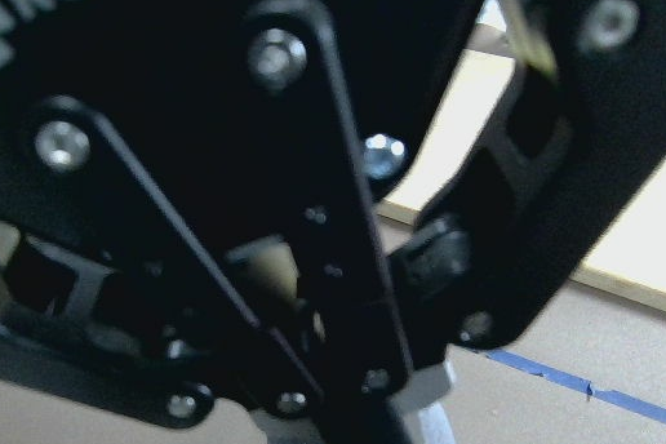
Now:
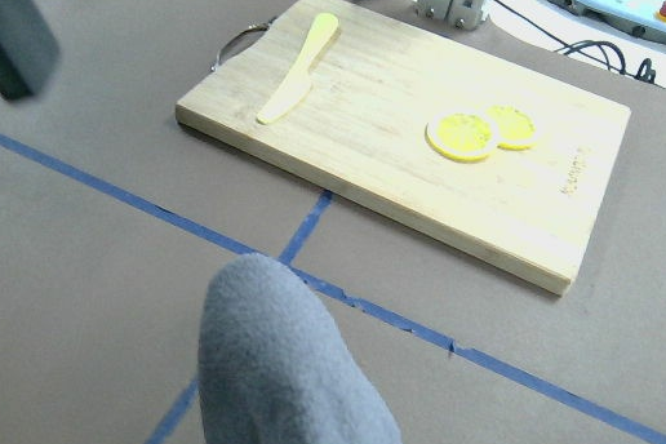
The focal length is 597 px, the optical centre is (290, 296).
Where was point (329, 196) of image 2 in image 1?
hidden
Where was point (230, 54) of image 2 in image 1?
hidden
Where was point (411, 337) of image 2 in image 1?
[542, 382]
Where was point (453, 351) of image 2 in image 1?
[592, 394]
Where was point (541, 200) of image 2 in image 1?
out of view
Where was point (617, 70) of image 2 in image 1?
out of view
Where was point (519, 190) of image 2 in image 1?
[644, 215]
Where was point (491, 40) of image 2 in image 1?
hidden
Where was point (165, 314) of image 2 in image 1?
hidden
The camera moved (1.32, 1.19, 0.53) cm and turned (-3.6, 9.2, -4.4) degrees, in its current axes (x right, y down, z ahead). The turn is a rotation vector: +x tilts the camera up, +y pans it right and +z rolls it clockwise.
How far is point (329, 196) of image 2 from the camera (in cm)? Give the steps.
In image 1: hidden, so can't triangulate
Depth ≈ 45.4 cm
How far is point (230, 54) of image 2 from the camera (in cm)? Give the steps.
In image 1: hidden, so can't triangulate
Depth ≈ 55.0 cm
